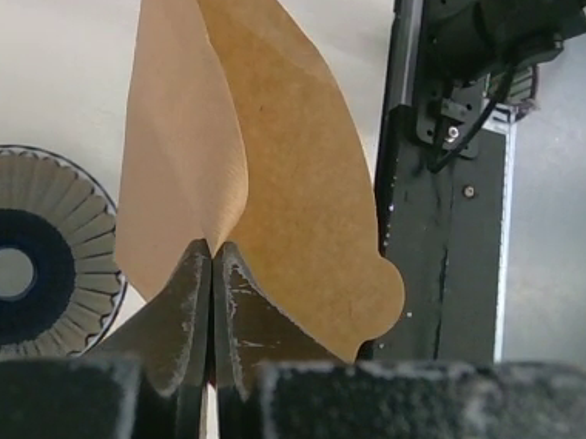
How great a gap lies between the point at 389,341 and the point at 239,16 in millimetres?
404

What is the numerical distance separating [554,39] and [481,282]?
0.215m

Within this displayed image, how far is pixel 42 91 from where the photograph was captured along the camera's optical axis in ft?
1.357

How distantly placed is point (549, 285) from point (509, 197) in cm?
9.0

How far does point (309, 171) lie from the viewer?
15.4 centimetres

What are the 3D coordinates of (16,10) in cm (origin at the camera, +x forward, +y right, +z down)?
(41.3, -20.3, -15.4)

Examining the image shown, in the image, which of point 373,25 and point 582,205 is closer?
point 373,25

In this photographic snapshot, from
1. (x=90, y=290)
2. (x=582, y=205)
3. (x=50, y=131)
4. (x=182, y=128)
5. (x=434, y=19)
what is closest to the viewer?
(x=182, y=128)

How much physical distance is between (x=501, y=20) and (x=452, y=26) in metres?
0.069

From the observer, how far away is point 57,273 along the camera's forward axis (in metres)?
0.296

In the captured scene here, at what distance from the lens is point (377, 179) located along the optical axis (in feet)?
1.780

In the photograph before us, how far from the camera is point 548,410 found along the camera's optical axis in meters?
0.035

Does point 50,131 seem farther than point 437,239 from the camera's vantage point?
No

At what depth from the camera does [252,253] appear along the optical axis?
0.489 feet

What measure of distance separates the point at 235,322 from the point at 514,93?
1.922 feet

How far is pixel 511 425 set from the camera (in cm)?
3.5

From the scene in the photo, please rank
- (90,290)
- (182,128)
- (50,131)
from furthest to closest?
(50,131)
(90,290)
(182,128)

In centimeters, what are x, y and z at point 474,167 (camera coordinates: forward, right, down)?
(57.9, 16.6, -4.9)

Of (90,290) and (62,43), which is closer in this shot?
(90,290)

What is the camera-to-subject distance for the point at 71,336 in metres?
0.298

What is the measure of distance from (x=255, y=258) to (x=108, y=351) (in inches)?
2.83

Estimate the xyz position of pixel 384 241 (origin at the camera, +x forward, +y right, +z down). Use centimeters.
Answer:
(52.6, 7.6, 1.8)

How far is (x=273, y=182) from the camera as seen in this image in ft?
0.490
